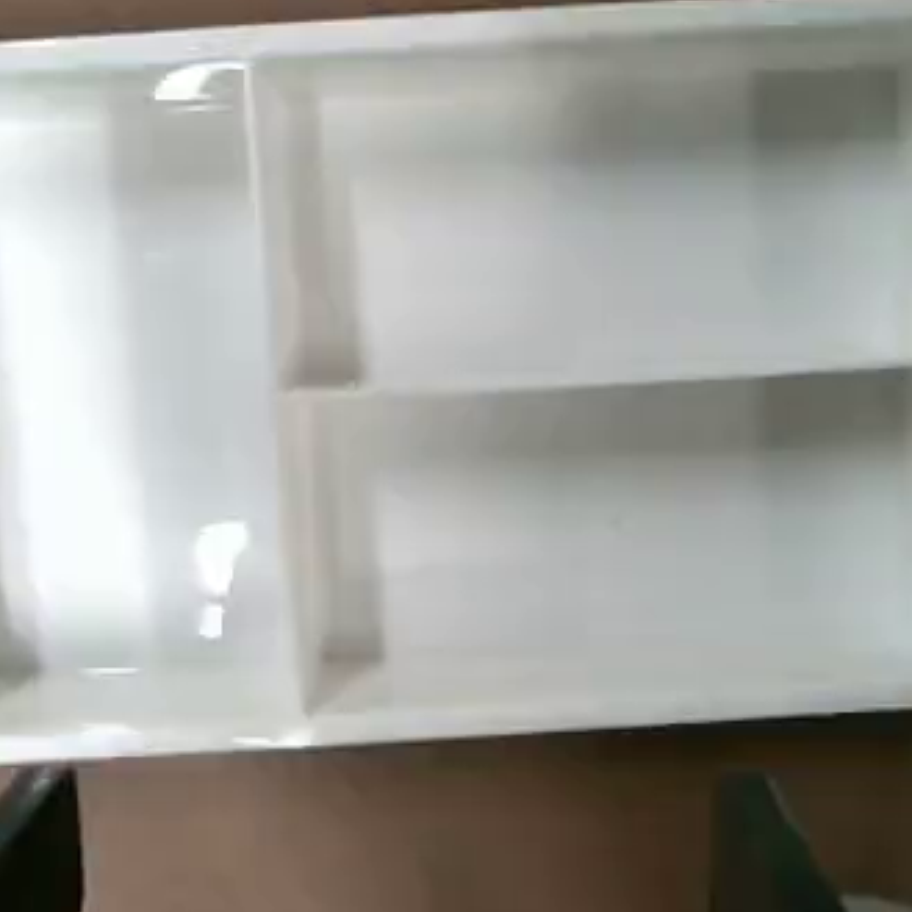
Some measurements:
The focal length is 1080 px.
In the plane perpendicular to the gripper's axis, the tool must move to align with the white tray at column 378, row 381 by 0.012 m left and 0.052 m up.
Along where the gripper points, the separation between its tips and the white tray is 0.095 m.
